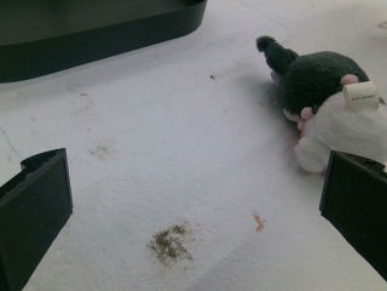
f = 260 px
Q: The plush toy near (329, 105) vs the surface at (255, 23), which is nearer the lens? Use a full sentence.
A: In the depth comparison of the plush toy near (329, 105) and the surface at (255, 23), the closer one is the plush toy near (329, 105).
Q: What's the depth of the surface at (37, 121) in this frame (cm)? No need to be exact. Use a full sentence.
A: From where the picture was taken, the surface at (37, 121) is about 17 centimeters away.
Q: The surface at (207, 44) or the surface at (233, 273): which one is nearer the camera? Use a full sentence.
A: The nearer to the camera, of the surface at (207, 44) and the surface at (233, 273), is the surface at (233, 273).
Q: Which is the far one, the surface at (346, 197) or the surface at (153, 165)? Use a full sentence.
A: Of the two, the surface at (346, 197) and the surface at (153, 165), the farther is the surface at (153, 165).
